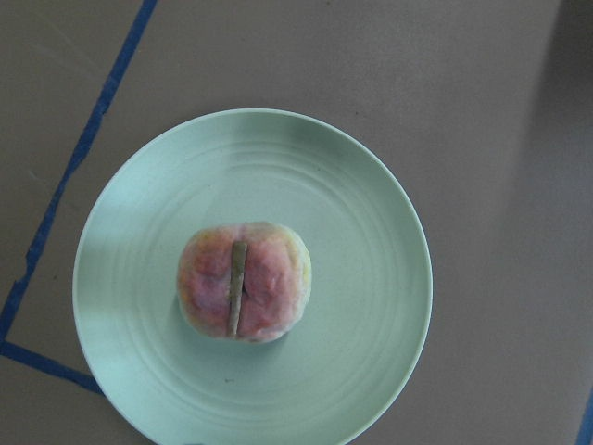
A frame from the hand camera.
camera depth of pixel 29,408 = 0.29 m.
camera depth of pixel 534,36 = 0.32 m.
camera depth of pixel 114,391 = 0.27 m.
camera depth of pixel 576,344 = 0.30 m.
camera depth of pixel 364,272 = 0.29 m.
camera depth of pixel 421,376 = 0.29 m.
